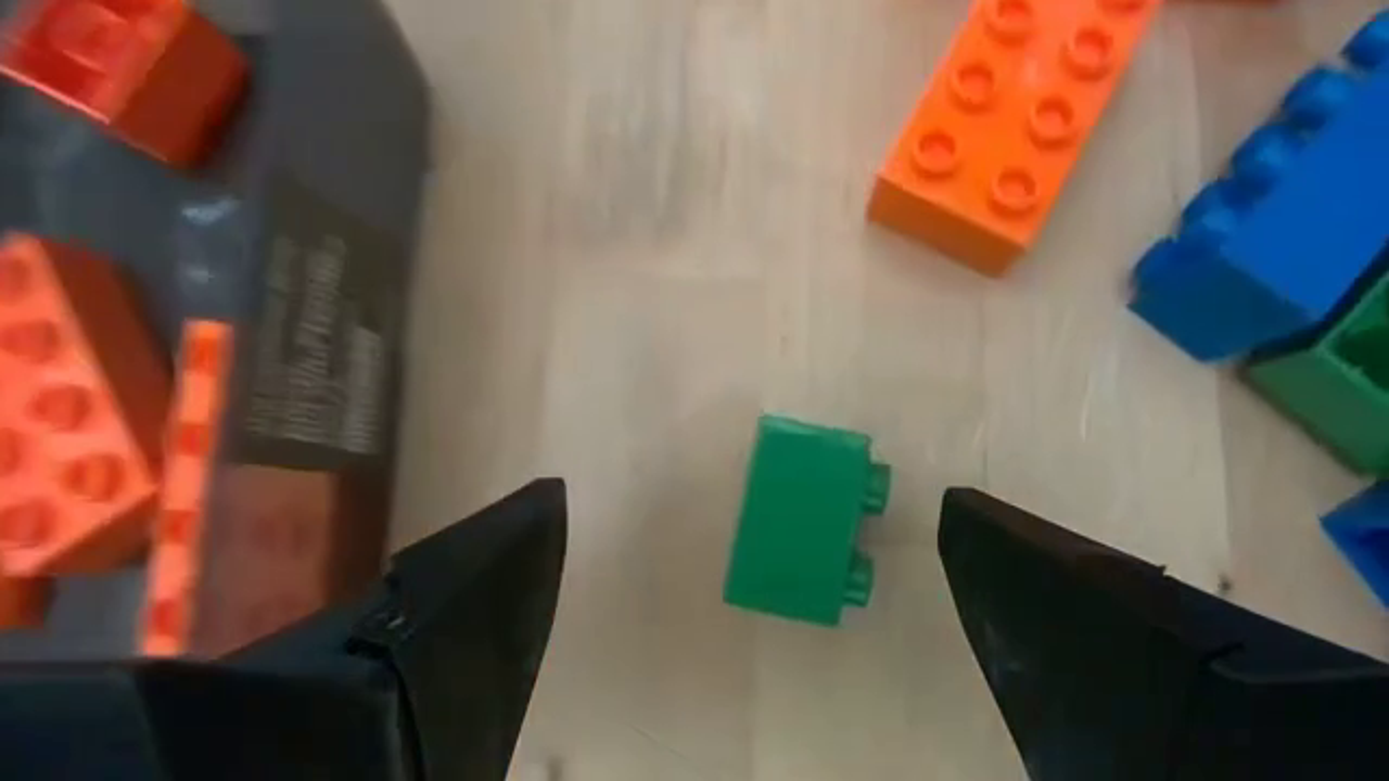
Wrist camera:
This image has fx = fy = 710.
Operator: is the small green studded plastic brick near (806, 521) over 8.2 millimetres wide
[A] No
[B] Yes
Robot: B
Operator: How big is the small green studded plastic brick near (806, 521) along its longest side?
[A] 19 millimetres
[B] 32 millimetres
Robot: B
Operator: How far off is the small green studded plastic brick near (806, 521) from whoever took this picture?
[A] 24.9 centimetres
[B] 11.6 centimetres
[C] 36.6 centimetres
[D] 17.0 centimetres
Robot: B
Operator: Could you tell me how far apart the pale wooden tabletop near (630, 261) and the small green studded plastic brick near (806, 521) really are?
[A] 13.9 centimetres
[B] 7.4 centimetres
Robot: B
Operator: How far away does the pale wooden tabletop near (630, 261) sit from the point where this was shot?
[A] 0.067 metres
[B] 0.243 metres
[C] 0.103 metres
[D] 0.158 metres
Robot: D
